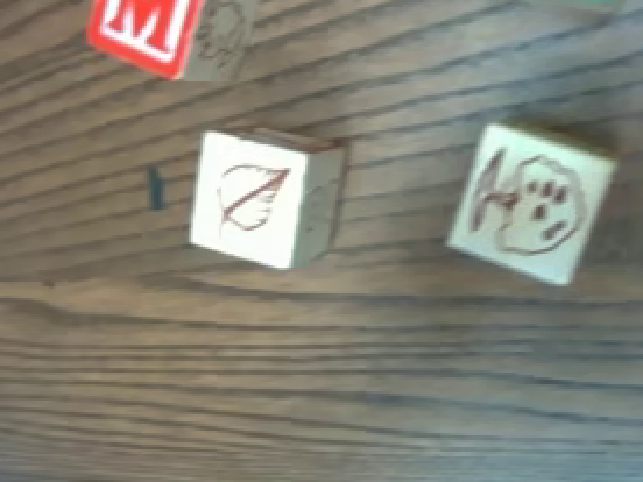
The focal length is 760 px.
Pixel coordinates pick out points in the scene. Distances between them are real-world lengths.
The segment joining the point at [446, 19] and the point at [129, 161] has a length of 11 centimetres.
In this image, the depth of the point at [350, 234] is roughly 22 centimetres.
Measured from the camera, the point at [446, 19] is 20 centimetres away.
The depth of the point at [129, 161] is 24 centimetres.
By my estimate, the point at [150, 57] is 20 centimetres from the camera.
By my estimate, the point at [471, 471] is 22 centimetres from the camera.
